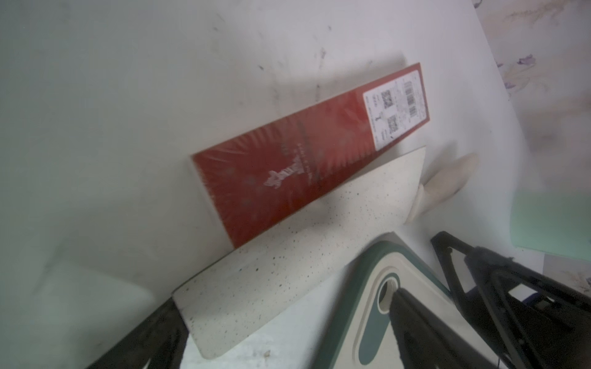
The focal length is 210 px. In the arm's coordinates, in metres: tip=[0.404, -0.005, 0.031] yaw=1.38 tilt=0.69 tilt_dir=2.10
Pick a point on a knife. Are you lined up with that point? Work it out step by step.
Knife: at (287, 265)
Going straight down, the gripper lands at: (274, 279)
Gap right in the image ≈ 0.008 m
Gap up in the image ≈ 0.006 m
Image right, in the arm's axes = (cos(yaw), sin(yaw)) = (cos(1.38), sin(1.38)) = (0.190, 0.982)
Image up, in the arm's axes = (-sin(yaw), cos(yaw)) = (-0.982, 0.190)
Move = gap right · image right + gap up · image up = 0.008 · (0.190, 0.982) + 0.006 · (-0.982, 0.190) = (-0.004, 0.009) m
New position = tip + move = (0.404, -0.005) + (-0.004, 0.009) = (0.400, 0.004) m
Distance to move = √((-0.004)² + 0.009²) = 0.010 m
Lined up (within 0.02 m)? 0.010 < 0.02, so yes
